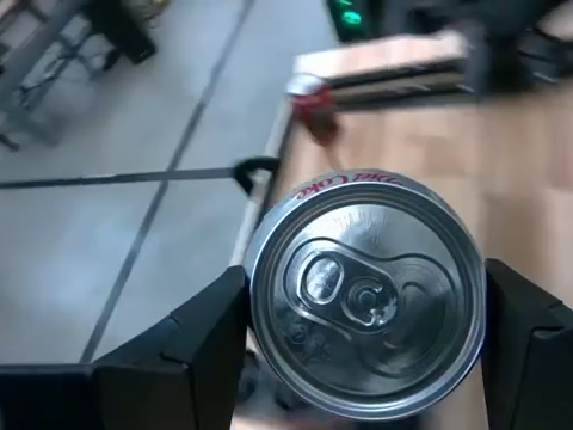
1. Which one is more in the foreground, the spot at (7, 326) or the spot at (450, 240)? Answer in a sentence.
Of the spot at (7, 326) and the spot at (450, 240), the shallower in depth is the spot at (450, 240).
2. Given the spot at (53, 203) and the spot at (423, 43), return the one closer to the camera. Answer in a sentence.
When the spot at (53, 203) and the spot at (423, 43) are compared by distance to the camera, the closer is the spot at (423, 43).
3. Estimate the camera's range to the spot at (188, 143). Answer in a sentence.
Seen from the camera, the spot at (188, 143) lies at a depth of 248 cm.
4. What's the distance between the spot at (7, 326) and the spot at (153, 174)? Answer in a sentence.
The 3D distance between the spot at (7, 326) and the spot at (153, 174) comes to 118 cm.
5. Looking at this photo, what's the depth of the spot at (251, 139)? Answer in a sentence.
The camera is separated from the spot at (251, 139) by 222 cm.
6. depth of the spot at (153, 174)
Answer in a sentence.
The photo places the spot at (153, 174) at a depth of 245 cm.
